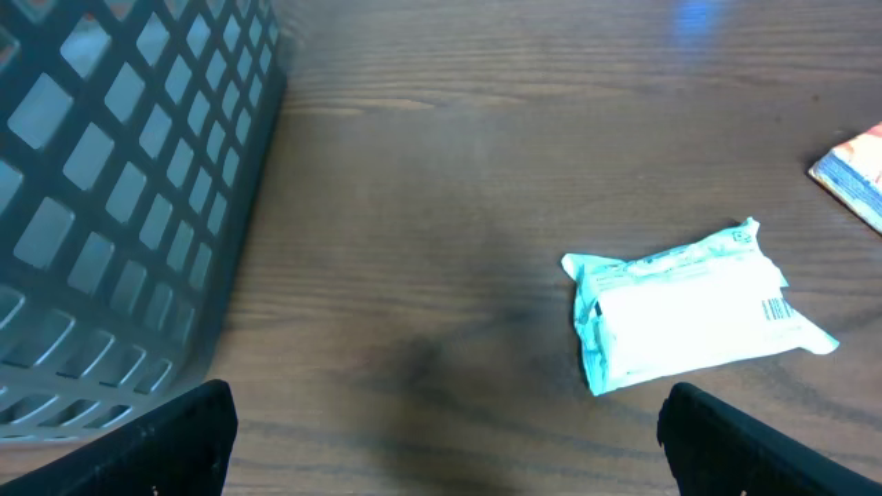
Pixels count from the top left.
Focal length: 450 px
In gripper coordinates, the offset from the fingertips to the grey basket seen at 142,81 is 13.5 centimetres left, 5.2 centimetres up and 14.1 centimetres forward.
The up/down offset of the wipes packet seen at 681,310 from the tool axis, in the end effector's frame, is 6.3 centimetres down.
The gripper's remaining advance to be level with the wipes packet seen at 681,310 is 12.9 centimetres.
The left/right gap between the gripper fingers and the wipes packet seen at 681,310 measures 12.7 centimetres right.
